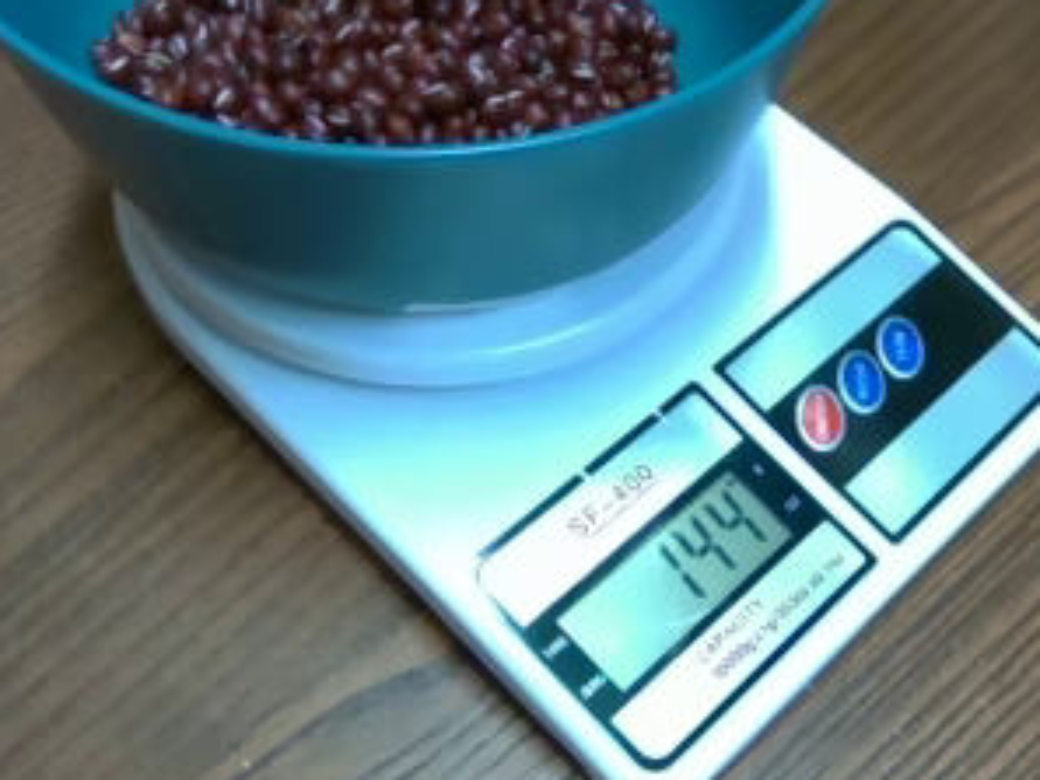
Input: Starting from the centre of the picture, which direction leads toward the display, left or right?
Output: Right
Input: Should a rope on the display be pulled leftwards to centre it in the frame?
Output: Yes
